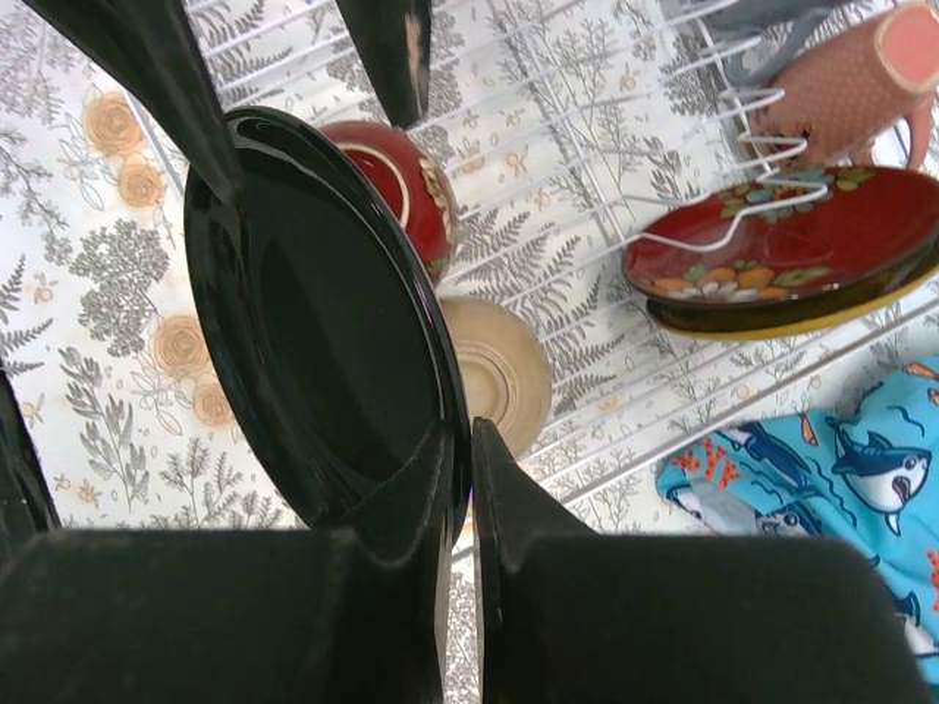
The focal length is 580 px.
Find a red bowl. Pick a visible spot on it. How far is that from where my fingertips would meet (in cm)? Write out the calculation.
Where the fingertips would meet: at (464, 432), depth ≈ 14.9 cm
Red bowl: at (408, 179), depth ≈ 29.2 cm
Ahead = object depth − fingertip depth = 29.2 − 14.9 = 14.3 cm
Right of the fingertips ≈ -3.0 cm
Down from the fingertips ≈ -11.0 cm
Straight-line distance = √(ahead² + right² + down²) = √(14.3² + (-3.0)² + (-11.0)²) = 18.3 cm
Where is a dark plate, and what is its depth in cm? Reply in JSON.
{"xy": [333, 358], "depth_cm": 17.4}
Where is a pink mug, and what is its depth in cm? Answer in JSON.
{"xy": [872, 77], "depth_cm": 28.9}
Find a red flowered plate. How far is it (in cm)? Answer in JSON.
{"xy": [875, 219], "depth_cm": 29.0}
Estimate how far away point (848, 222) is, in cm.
30.5
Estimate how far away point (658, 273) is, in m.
0.334
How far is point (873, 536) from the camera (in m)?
0.349
